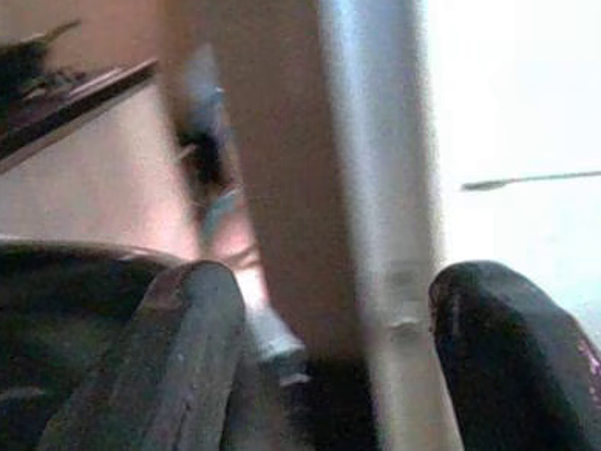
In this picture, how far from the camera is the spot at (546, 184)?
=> About 0.334m.
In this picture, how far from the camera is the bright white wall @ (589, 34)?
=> About 0.297m.
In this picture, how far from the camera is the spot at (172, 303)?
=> About 0.080m.
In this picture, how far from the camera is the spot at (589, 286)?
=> About 0.358m.
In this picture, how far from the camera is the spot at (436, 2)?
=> About 0.289m.
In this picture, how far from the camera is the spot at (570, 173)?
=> About 0.329m.
